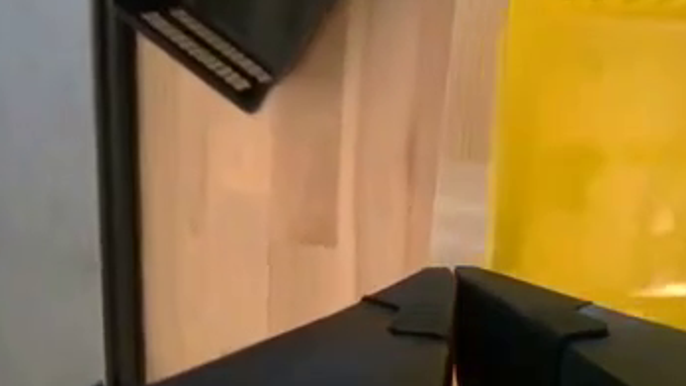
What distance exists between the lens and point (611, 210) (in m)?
0.184

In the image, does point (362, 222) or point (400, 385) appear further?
point (362, 222)

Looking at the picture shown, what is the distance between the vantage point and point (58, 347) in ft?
5.370

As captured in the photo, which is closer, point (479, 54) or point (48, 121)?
point (479, 54)

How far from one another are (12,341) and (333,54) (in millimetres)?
1607

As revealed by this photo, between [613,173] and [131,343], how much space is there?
38.9cm

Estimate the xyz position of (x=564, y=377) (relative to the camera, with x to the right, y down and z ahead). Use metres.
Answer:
(0.022, 0.018, 0.062)

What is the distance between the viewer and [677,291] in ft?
0.622

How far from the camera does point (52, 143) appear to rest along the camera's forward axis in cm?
153.0

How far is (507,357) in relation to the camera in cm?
7.5

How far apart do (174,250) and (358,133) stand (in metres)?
0.161

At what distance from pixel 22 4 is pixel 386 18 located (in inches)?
54.28

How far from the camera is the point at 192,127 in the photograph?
17.19 inches

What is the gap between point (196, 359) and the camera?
0.469 m

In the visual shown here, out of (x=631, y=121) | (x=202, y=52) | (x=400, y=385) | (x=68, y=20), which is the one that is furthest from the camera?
(x=68, y=20)

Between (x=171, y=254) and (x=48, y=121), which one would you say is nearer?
(x=171, y=254)

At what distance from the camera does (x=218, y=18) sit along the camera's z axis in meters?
0.415

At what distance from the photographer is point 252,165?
16.79 inches

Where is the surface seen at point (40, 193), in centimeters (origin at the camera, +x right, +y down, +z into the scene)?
(-71.1, 0.0, 157.0)

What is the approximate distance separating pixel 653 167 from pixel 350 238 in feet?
0.816

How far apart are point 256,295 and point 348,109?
144 millimetres

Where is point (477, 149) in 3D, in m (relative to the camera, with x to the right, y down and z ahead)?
(0.049, -0.016, 0.227)

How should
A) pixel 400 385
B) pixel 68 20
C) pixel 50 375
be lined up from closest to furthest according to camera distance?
pixel 400 385 < pixel 68 20 < pixel 50 375
